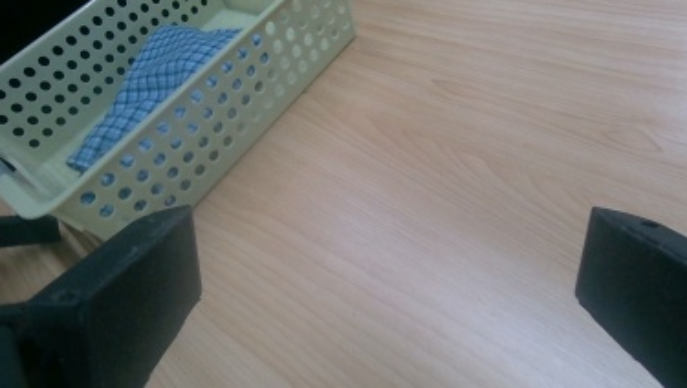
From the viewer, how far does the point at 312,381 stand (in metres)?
0.211

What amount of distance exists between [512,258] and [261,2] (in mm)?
360

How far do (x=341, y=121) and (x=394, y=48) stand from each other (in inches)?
3.57

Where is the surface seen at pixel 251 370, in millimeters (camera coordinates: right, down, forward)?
(-51, 99, 222)

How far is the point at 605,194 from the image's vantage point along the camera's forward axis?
22.5 cm

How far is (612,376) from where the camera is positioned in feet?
0.578

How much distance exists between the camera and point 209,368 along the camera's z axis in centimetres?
23.0

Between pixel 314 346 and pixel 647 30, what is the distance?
32.1 centimetres

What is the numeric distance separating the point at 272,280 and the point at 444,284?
0.346ft

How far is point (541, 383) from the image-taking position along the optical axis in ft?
0.598

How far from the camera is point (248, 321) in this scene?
240 mm

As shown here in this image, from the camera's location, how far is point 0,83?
33.9 cm

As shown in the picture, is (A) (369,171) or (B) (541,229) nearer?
(B) (541,229)

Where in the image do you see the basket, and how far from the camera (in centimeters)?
[239,96], 28.9 centimeters

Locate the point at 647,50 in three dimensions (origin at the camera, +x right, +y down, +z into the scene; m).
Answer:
(0.215, -0.102, 0.276)

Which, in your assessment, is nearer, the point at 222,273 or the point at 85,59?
the point at 222,273

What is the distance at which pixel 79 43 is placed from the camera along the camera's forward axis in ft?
1.213

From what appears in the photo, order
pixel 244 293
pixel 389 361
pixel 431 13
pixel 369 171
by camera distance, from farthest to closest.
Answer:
pixel 431 13, pixel 369 171, pixel 244 293, pixel 389 361
